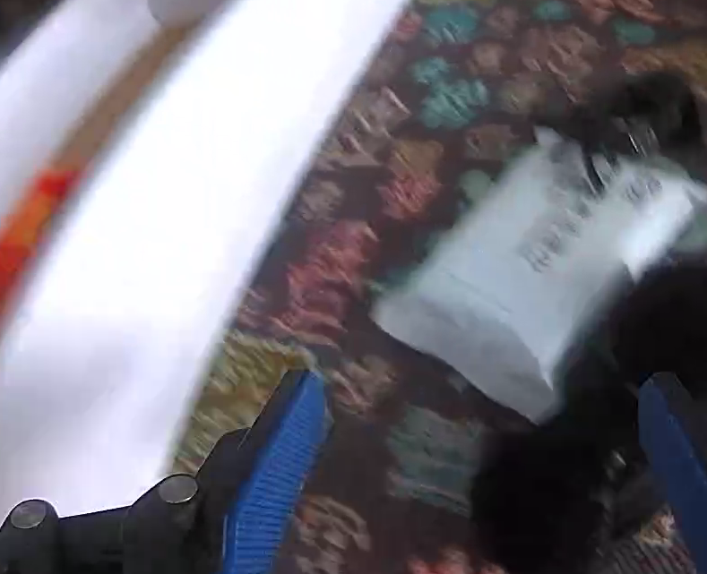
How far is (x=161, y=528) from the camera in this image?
0.239 feet

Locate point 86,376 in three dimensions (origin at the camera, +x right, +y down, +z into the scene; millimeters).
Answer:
(-99, 34, 184)

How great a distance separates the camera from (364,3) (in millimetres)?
311

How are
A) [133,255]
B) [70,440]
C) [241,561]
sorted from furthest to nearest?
[133,255]
[70,440]
[241,561]

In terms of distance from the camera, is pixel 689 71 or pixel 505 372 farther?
pixel 689 71

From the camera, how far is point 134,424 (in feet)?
0.68

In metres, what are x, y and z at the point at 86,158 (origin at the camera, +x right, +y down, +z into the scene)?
(-0.221, -0.096, 0.405)

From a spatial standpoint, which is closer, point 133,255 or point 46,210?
point 133,255

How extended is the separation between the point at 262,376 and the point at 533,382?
114 mm

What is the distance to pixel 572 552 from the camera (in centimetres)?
12.7

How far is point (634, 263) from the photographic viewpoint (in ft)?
0.55

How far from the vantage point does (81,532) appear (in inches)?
3.03

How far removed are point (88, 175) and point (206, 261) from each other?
0.07m

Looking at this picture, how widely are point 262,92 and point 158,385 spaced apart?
0.14m

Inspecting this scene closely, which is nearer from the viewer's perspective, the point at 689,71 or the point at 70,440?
the point at 70,440

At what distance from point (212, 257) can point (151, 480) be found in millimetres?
101

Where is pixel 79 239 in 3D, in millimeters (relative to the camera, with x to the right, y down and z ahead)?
(-96, -14, 175)

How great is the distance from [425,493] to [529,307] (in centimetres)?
7.3

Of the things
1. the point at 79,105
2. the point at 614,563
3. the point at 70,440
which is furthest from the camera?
the point at 79,105

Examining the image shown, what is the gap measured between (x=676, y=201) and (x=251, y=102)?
0.19 m

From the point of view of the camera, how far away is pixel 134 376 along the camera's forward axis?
0.21 meters

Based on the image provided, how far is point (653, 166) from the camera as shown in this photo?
0.601 ft

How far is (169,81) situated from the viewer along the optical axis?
7.88 inches
